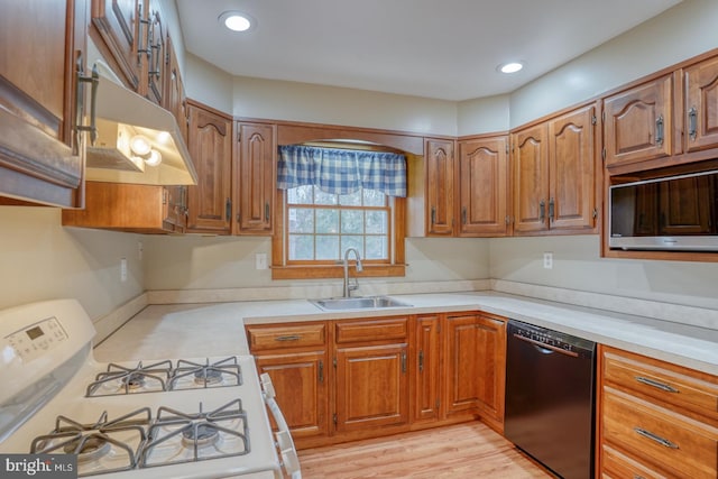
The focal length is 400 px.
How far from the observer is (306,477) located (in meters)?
2.16

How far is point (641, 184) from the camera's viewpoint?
6.29 feet

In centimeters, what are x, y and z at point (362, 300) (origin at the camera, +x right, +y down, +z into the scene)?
(3, 46, 307)

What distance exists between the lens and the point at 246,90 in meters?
2.73

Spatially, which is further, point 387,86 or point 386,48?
point 387,86

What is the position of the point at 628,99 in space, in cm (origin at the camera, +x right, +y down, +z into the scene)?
(140, -73, 209)

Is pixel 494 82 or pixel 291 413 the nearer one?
pixel 291 413

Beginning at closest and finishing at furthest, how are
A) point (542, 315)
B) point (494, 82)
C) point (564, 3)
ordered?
point (564, 3) → point (542, 315) → point (494, 82)

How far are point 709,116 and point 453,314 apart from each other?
5.44ft

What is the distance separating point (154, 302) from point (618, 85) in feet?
10.1

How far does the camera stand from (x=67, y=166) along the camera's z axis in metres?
0.61

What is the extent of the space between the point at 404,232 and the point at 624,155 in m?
1.62

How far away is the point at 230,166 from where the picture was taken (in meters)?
2.61

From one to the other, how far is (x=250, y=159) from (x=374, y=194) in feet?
3.52

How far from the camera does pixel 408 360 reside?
2.62 m

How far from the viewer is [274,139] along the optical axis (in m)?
2.74

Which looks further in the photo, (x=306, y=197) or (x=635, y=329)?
(x=306, y=197)

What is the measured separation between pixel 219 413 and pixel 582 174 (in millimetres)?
2281

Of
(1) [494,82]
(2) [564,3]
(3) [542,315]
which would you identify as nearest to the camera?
(2) [564,3]

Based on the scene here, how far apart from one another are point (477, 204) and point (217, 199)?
185 centimetres

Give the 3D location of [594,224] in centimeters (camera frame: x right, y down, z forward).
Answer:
(132, -8, 227)

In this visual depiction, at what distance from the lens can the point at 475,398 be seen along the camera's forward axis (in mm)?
2762

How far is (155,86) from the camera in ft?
4.59
